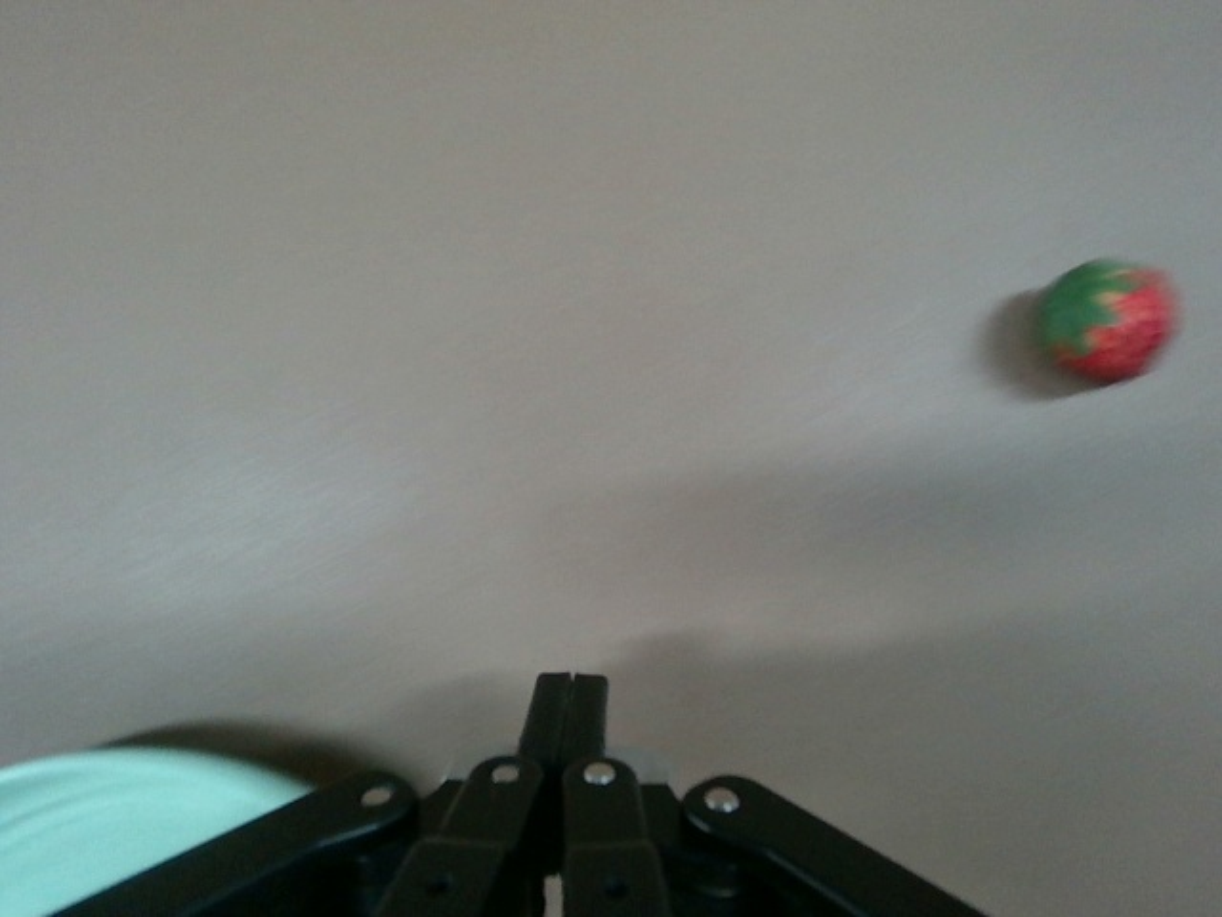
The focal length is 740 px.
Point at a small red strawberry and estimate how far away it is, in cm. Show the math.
Pixel: (1110, 314)
Edge pixels: (1092, 377), (1121, 262)
Size in the image = sqrt((1121 - 1092)^2 + (377 - 262)^2) = 119 px
Actual size ≈ 3.1 cm
Distance from the camera = focal length * actual size / size in the image = 740 * 3.1 / 119 = 19.3 cm
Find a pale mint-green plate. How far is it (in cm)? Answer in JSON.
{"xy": [90, 820], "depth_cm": 19.4}
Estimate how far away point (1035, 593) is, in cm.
21.2
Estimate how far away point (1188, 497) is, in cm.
21.5
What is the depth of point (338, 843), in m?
0.099
